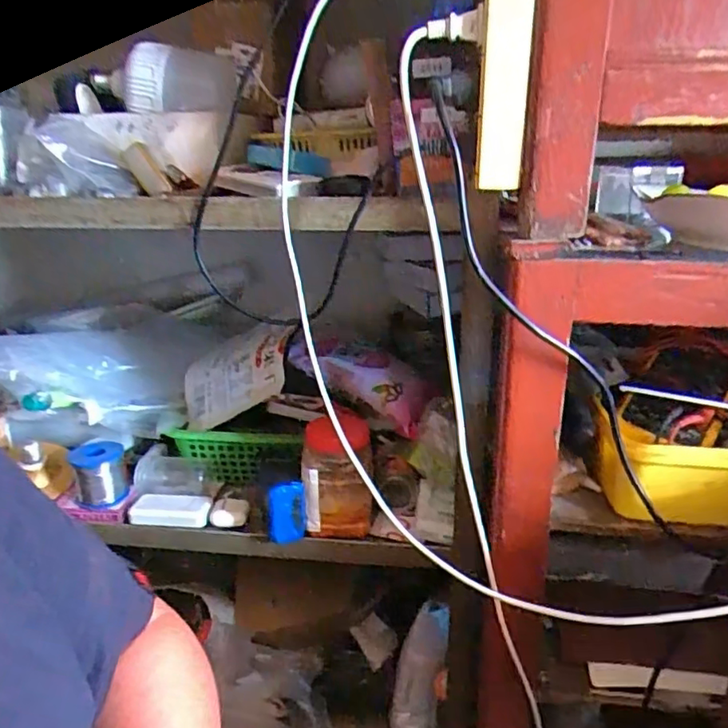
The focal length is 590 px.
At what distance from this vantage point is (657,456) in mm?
497

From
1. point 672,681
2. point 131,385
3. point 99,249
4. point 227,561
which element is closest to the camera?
point 672,681

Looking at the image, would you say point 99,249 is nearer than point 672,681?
No

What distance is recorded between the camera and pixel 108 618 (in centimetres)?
31.7

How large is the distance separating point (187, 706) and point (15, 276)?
112.5 centimetres

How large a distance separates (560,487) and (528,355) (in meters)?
0.17

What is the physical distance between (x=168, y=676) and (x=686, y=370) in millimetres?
564

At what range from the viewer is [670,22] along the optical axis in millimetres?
403

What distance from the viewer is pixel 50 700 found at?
0.780 feet

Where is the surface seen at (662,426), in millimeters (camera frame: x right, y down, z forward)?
(276, 58, 546)

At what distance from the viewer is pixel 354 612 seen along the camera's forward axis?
0.86 m

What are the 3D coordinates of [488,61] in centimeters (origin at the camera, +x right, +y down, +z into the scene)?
(9.7, -23.6, 46.1)

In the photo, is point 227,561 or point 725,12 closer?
point 725,12

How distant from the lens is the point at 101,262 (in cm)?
111.1

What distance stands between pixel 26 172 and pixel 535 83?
50.2 centimetres

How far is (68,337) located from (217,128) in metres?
0.39

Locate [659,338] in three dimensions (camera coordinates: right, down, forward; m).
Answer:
(0.311, -0.026, 0.620)

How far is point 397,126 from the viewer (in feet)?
1.92

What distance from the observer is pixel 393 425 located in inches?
28.71

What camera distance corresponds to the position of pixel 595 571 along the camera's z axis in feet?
2.40

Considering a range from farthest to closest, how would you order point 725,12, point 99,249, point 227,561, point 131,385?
point 99,249 > point 227,561 > point 131,385 > point 725,12

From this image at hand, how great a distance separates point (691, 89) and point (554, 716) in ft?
2.49

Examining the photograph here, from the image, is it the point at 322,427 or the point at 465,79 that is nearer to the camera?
the point at 465,79
